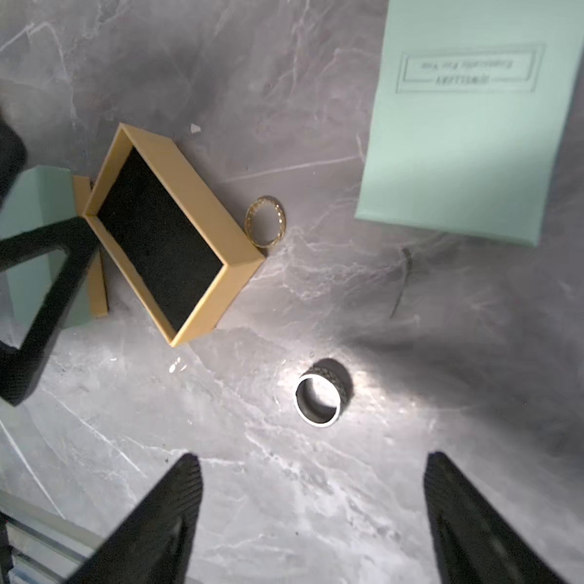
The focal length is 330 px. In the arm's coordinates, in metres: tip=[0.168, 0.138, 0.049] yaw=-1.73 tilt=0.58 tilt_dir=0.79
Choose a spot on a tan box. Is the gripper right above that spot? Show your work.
Tan box: pixel (186, 258)
Going straight down, the gripper lands at: (354, 406)
Offset right in the image ≈ -0.068 m
Offset up in the image ≈ 0.055 m
Image right, in the arm's axes = (cos(yaw), sin(yaw)) = (cos(-1.73), sin(-1.73)) = (-0.159, -0.987)
Image up, in the arm's axes = (-sin(yaw), cos(yaw)) = (0.987, -0.159)
Move = offset right × image right + offset up × image up = -0.068 × (-0.159, -0.987) + 0.055 × (0.987, -0.159) = (0.065, 0.058) m
Target = tip + move = (0.168, 0.138) + (0.065, 0.058) = (0.233, 0.196) m
Length of the move = √(0.065² + 0.058²) = 0.087 m
Lined up (within 0.02 m)? 0.087 ≥ 0.02, so no
